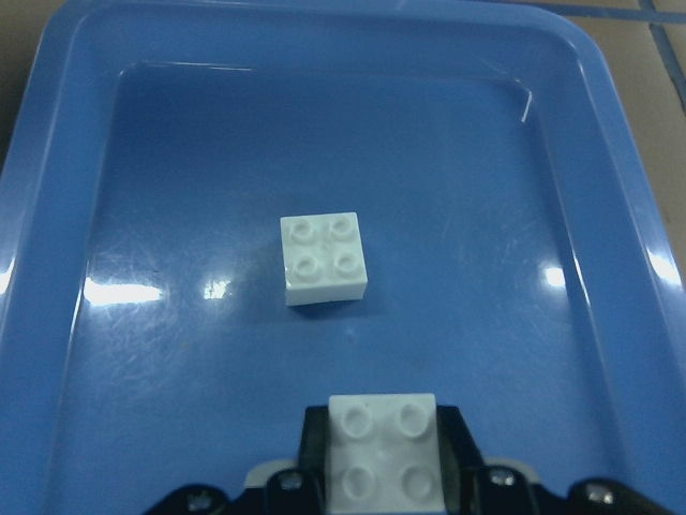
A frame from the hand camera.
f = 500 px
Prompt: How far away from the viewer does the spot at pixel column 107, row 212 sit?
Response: Looks like 21.8 centimeters.

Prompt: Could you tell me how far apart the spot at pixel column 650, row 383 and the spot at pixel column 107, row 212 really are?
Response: roughly 23.5 centimeters

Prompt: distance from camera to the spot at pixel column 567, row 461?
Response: Depth: 19.3 centimeters.

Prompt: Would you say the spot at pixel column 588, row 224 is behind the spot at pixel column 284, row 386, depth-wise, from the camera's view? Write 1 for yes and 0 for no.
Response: 1

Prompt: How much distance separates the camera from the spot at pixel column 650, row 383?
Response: Around 19.2 centimeters.

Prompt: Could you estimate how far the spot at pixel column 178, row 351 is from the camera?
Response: Somewhere near 19.6 centimeters.

